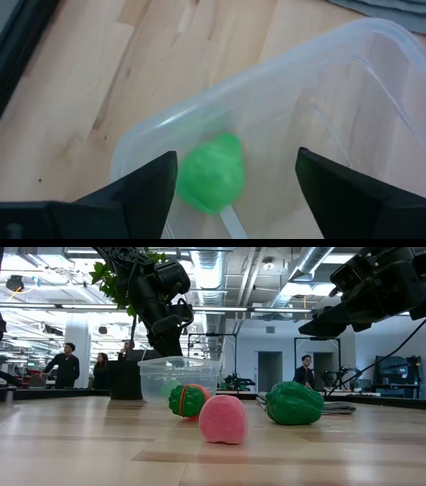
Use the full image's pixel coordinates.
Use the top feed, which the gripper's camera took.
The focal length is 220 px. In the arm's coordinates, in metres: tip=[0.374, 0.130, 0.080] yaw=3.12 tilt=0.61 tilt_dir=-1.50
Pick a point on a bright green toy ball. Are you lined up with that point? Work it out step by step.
Bright green toy ball: pixel (209, 174)
Going straight down, the gripper lands at: (234, 164)
Offset right in the image: about -0.016 m
Offset up in the image: about -0.006 m
Image right, in the arm's axes = (cos(yaw), sin(yaw)) = (cos(3.12), sin(3.12)) = (-1.000, 0.022)
Image up, in the arm's axes = (-sin(yaw), cos(yaw)) = (-0.022, -1.000)
Move = offset right * image right + offset up * image up = -0.016 * (-1.000, 0.022) + (-0.006) * (-0.022, -1.000) = (0.016, 0.006) m
Goal = tip + move = (0.374, 0.130) + (0.016, 0.006) = (0.390, 0.136) m
Length of the move = sqrt(0.016^2 + 0.006^2) = 0.017 m
Lined up (within 0.02 m)? 0.017 < 0.02, so yes
